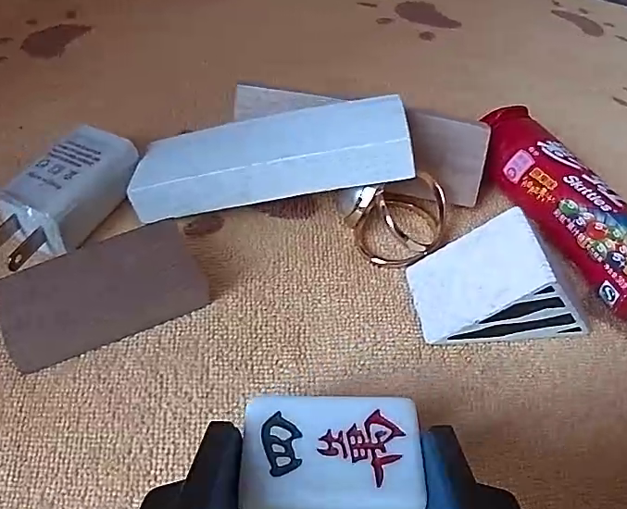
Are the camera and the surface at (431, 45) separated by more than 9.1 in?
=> yes
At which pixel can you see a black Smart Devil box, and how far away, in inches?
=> not in this picture
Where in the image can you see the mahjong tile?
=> (332, 466)
